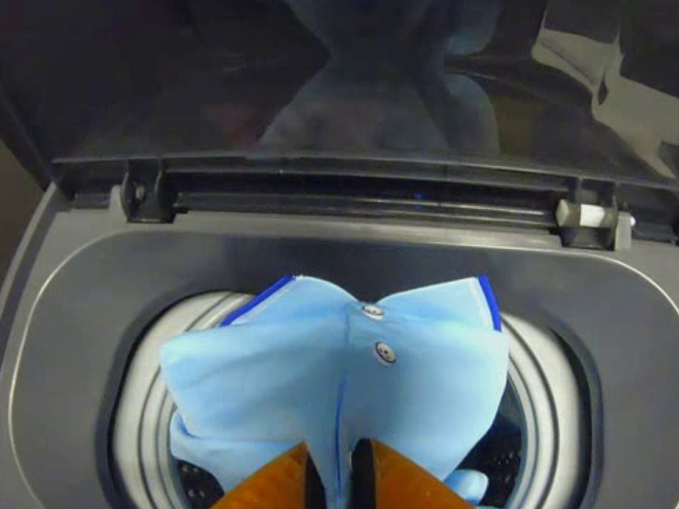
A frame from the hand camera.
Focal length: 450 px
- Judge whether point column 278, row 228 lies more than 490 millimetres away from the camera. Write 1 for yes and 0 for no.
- 0
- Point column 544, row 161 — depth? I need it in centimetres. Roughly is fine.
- 23 centimetres
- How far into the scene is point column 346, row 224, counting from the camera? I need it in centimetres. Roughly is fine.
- 25 centimetres
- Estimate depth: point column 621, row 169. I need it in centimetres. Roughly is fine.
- 23 centimetres
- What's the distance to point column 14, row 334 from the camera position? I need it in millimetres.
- 206 millimetres
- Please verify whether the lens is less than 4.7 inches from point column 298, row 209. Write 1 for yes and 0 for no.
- 0
